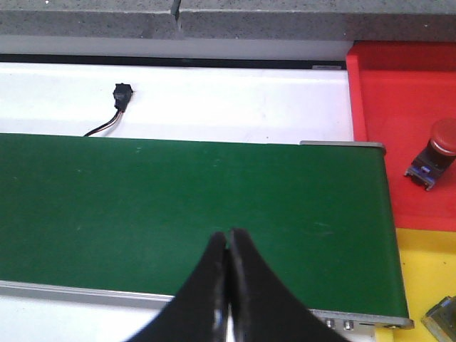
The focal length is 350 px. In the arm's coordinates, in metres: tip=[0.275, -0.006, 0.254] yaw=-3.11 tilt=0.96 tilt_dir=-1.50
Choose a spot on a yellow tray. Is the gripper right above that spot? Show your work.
Yellow tray: at (428, 251)
Where the gripper would land: (250, 339)
Gap right in the image ≈ 0.173 m
Gap up in the image ≈ 0.081 m
Image right, in the arm's axes = (cos(yaw), sin(yaw)) = (cos(-3.11), sin(-3.11)) = (-1.000, -0.032)
Image up, in the arm's axes = (-sin(yaw), cos(yaw)) = (0.032, -1.000)
Move = gap right × image right + gap up × image up = 0.173 × (-1.000, -0.032) + 0.081 × (0.032, -1.000) = (-0.170, -0.087) m
New position = tip + move = (0.275, -0.006) + (-0.170, -0.087) = (0.105, -0.093) m
Distance to move = √((-0.170)² + (-0.087)²) = 0.191 m
Lined up (within 0.02 m)? 0.191 ≥ 0.02, so no
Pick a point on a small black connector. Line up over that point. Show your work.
Small black connector: at (122, 92)
Where the gripper would land: (250, 339)
Gap right in the image ≈ -0.154 m
Gap up in the image ≈ 0.303 m
Image right, in the arm's axes = (cos(yaw), sin(yaw)) = (cos(-3.11), sin(-3.11)) = (-1.000, -0.032)
Image up, in the arm's axes = (-sin(yaw), cos(yaw)) = (0.032, -1.000)
Move = gap right × image right + gap up × image up = -0.154 × (-1.000, -0.032) + 0.303 × (0.032, -1.000) = (0.164, -0.298) m
New position = tip + move = (0.275, -0.006) + (0.164, -0.298) = (0.439, -0.304) m
Distance to move = √(0.164² + (-0.298)²) = 0.340 m
Lined up before the move (within 0.02 m)? 0.340 ≥ 0.02, so no
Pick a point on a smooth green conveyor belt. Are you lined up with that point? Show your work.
Smooth green conveyor belt: at (102, 213)
Where the gripper would land: (250, 339)
Gap right in the image ≈ -0.127 m
Gap up in the image ≈ 0.104 m
Image right, in the arm's axes = (cos(yaw), sin(yaw)) = (cos(-3.11), sin(-3.11)) = (-1.000, -0.032)
Image up, in the arm's axes = (-sin(yaw), cos(yaw)) = (0.032, -1.000)
Move = gap right × image right + gap up × image up = -0.127 × (-1.000, -0.032) + 0.104 × (0.032, -1.000) = (0.130, -0.100) m
New position = tip + move = (0.275, -0.006) + (0.130, -0.100) = (0.405, -0.106) m
Distance to move = √(0.130² + (-0.100)²) = 0.164 m
Lined up (within 0.02 m)? 0.164 ≥ 0.02, so no
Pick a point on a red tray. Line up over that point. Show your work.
Red tray: at (402, 82)
Where the gripper would land: (250, 339)
Gap right in the image ≈ 0.211 m
Gap up in the image ≈ 0.300 m
Image right, in the arm's axes = (cos(yaw), sin(yaw)) = (cos(-3.11), sin(-3.11)) = (-1.000, -0.032)
Image up, in the arm's axes = (-sin(yaw), cos(yaw)) = (0.032, -1.000)
Move = gap right × image right + gap up × image up = 0.211 × (-1.000, -0.032) + 0.300 × (0.032, -1.000) = (-0.201, -0.307) m
New position = tip + move = (0.275, -0.006) + (-0.201, -0.307) = (0.074, -0.313) m
Distance to move = √((-0.201)² + (-0.307)²) = 0.367 m
Lined up before the move (within 0.02 m)? 0.367 ≥ 0.02, so no
